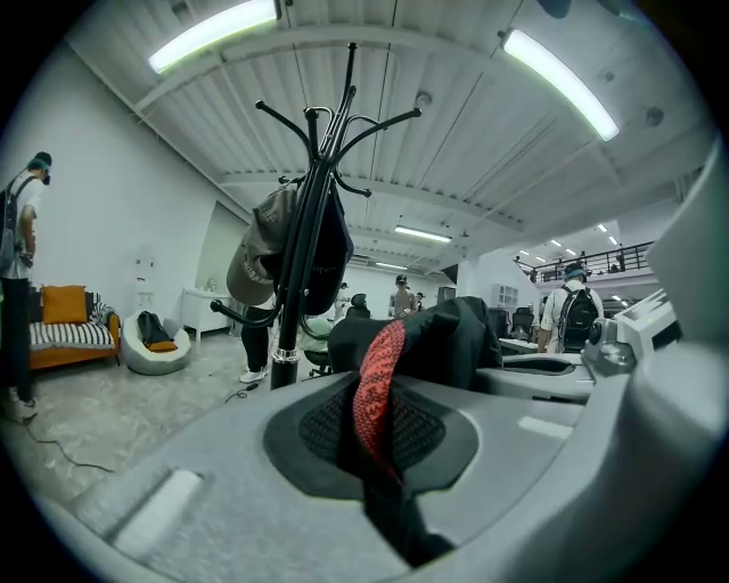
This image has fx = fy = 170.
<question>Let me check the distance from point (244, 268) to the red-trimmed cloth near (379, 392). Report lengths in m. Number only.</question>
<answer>0.35</answer>
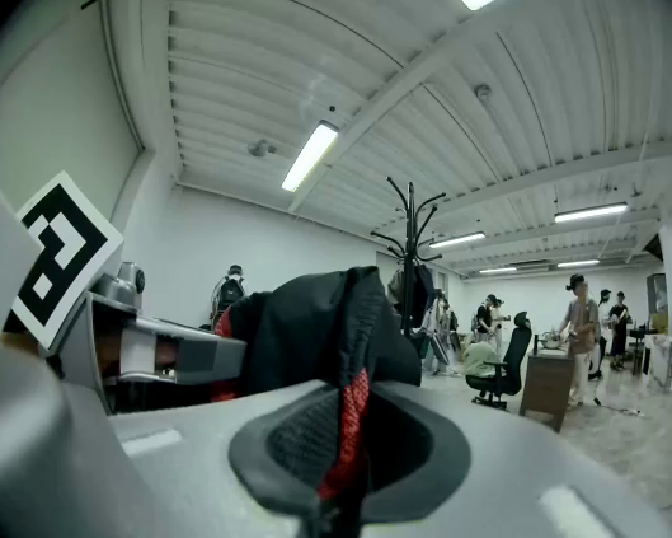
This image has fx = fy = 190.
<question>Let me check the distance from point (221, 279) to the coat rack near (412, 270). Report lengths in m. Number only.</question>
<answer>3.01</answer>
